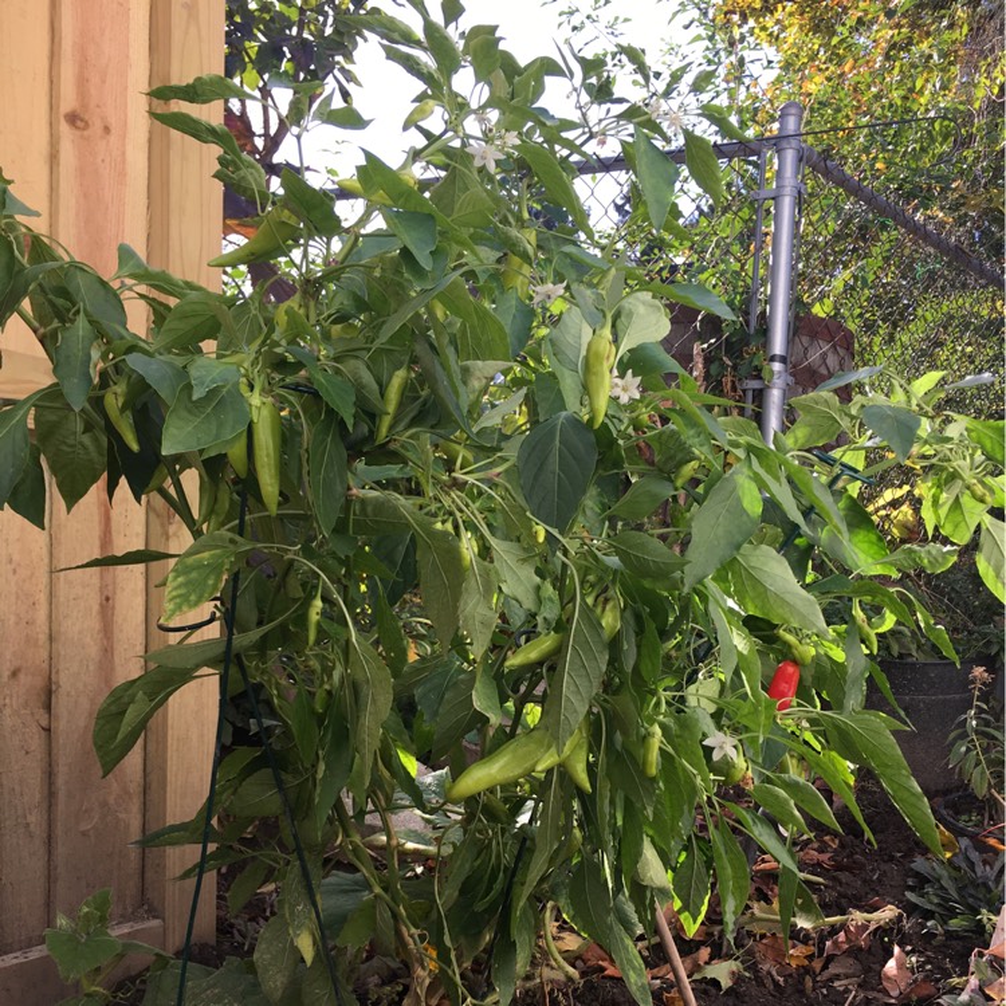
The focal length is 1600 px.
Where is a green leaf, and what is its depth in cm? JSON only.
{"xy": [576, 675], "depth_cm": 113.3}
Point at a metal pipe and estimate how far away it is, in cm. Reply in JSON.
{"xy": [781, 266], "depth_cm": 294.8}
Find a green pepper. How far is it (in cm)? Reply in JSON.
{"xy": [267, 451], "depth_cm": 110.9}
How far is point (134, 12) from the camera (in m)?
1.847
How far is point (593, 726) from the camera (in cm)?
123.8
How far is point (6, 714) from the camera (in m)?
1.786
